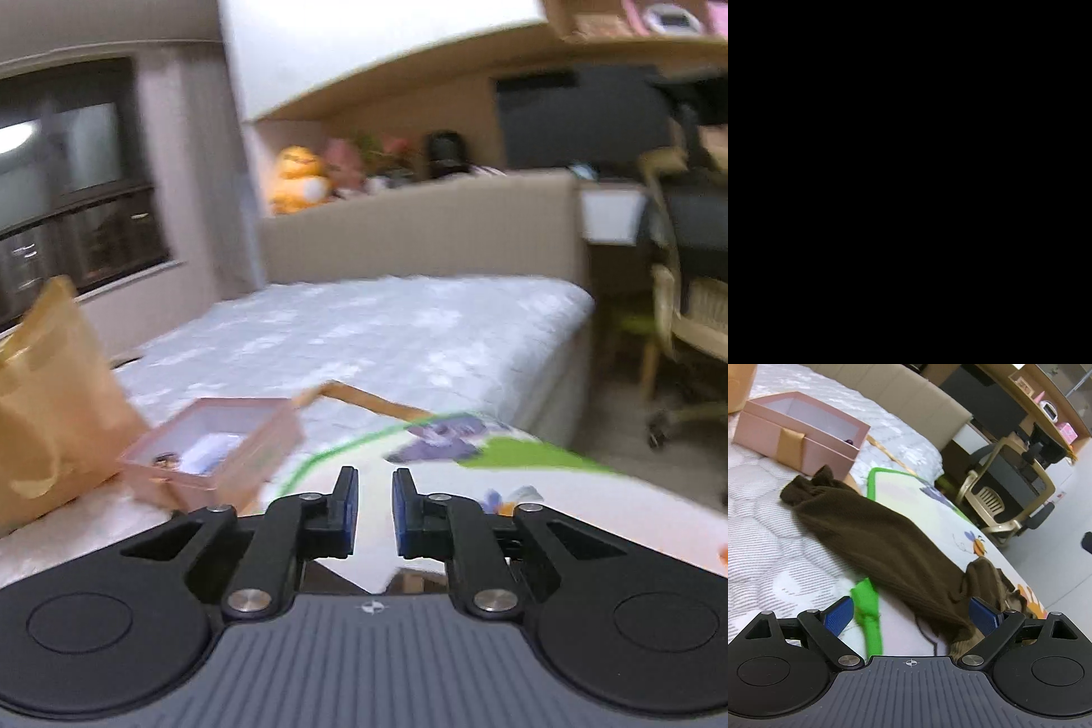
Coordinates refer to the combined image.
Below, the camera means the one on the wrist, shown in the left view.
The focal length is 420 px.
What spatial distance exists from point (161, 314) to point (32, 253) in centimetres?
101.8

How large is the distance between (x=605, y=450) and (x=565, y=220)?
742mm

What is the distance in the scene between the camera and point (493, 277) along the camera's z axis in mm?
1316

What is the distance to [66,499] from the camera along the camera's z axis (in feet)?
1.557

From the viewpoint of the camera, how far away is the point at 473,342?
2.758ft

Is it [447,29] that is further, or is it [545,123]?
[545,123]

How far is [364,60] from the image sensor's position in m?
1.364

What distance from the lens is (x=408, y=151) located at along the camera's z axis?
5.967 ft

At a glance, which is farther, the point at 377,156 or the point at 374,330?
the point at 377,156

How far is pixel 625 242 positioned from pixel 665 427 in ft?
2.030

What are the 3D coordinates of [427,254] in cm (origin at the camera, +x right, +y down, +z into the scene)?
(22.0, -38.6, 143.2)

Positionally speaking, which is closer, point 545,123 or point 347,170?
point 545,123

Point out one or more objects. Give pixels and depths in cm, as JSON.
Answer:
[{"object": "office chair", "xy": [726, 314], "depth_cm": 74.7}, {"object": "brown paper bag", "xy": [43, 393], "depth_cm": 43.6}]

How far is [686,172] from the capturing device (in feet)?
2.221

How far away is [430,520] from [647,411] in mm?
1611

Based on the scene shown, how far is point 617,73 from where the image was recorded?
110.0 cm

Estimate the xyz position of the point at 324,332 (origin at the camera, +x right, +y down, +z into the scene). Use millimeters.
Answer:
(-98, -77, 1040)

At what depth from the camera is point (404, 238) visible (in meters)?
1.469
